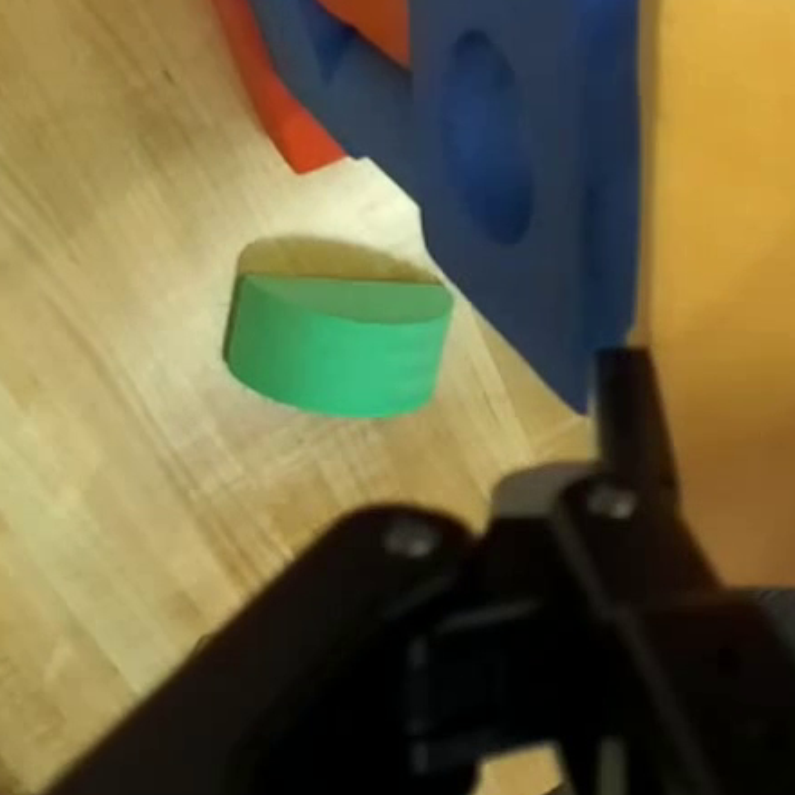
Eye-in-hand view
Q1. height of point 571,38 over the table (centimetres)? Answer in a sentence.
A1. It's 26.6 centimetres up.

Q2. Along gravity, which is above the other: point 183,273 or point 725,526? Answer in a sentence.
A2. Point 725,526 is higher.

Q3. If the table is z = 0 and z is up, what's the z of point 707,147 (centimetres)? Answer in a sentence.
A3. Its height is 31.5 centimetres.

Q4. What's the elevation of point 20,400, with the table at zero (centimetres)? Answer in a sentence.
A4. It's 0.0 centimetres up.

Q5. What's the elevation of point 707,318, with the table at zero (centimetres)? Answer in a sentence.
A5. It's 31.8 centimetres up.

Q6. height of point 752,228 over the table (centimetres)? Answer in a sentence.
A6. It's 31.9 centimetres up.

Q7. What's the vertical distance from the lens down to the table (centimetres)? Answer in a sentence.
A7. The camera is at 43.9 centimetres.

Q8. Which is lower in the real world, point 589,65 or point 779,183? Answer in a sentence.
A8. It's point 589,65.

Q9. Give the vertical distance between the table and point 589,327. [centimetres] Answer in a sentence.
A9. Its height is 27.0 centimetres.

